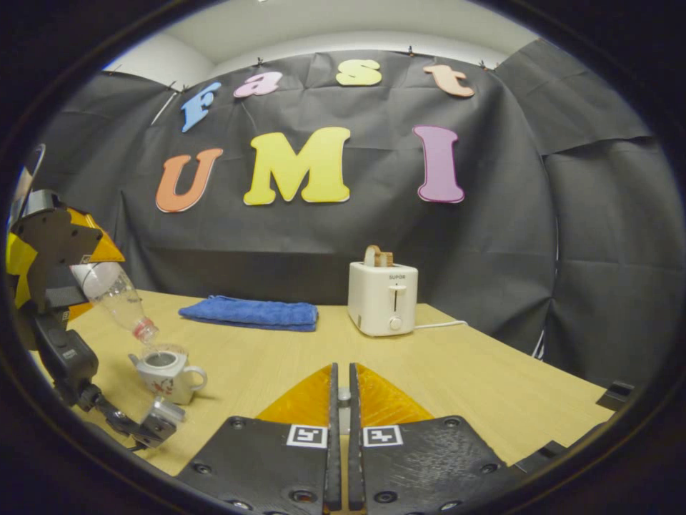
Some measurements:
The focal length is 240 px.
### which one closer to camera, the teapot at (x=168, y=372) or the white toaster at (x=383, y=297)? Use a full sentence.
When the teapot at (x=168, y=372) and the white toaster at (x=383, y=297) are compared by distance to the camera, the closer is the teapot.

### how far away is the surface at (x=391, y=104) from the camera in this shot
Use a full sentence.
The z-distance from the camera to the surface at (x=391, y=104) is 679mm.

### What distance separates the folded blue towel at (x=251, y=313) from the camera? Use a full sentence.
The distance from the camera to the folded blue towel at (x=251, y=313) is 521mm.

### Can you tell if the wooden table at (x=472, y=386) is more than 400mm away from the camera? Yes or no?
No

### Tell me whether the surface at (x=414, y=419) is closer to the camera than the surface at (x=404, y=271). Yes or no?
Yes

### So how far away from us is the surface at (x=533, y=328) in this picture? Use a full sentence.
By my estimate, the surface at (x=533, y=328) is 582mm from the camera.

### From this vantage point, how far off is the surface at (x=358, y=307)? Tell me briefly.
The depth of the surface at (x=358, y=307) is 520mm.

